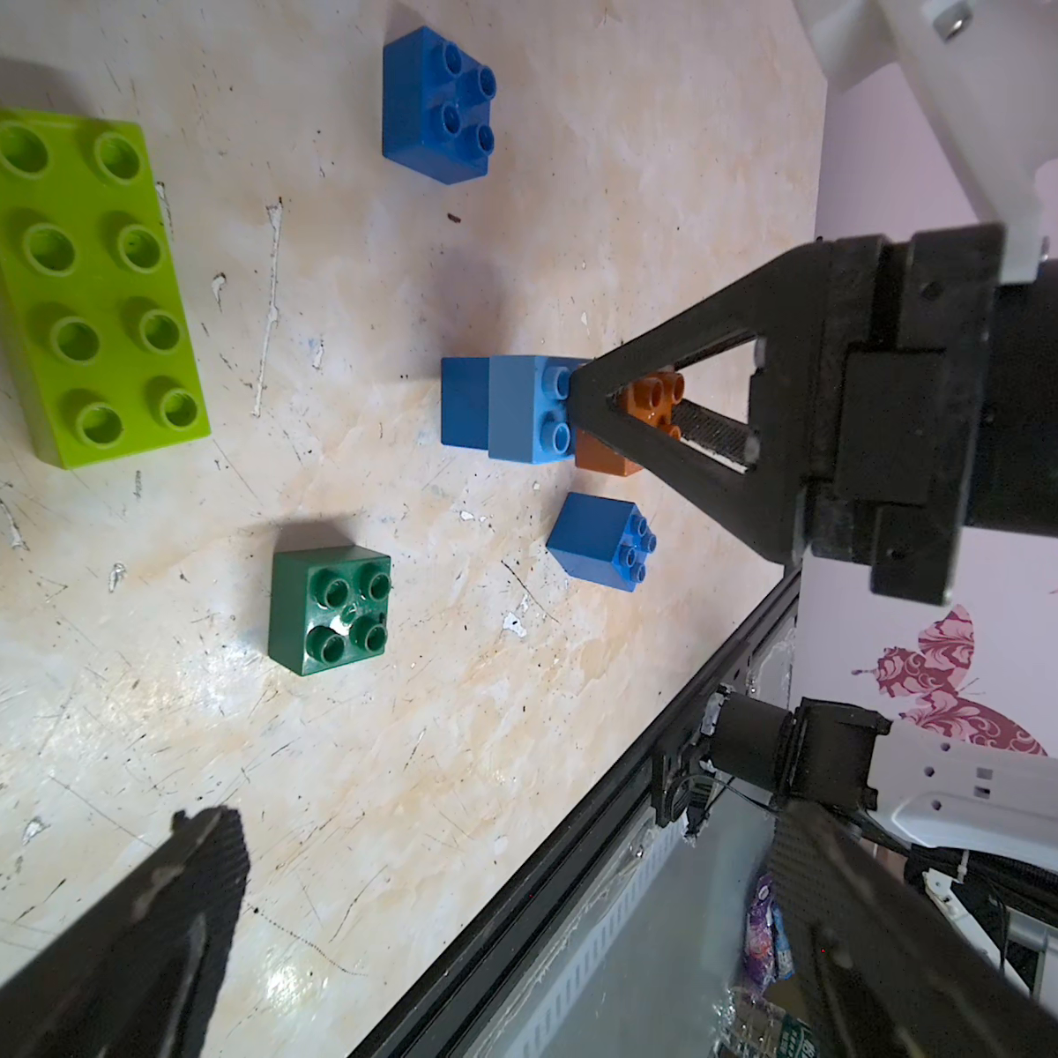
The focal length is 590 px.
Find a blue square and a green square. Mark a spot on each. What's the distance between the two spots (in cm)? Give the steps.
Blue square: pixel (439, 85), depth ≈ 18.4 cm
Green square: pixel (328, 629), depth ≈ 17.7 cm
Difference in the image plane ≈ 16.1 cm
Depth difference = 18.4 - 17.7 = 0.7 cm
Total distance = sqrt(difference in the image plane^2 + depth difference^2) = sqrt(16.1^2 + 0.7^2) = 16.1 cm
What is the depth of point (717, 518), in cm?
15.6
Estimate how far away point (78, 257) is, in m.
0.116
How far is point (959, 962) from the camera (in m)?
0.063
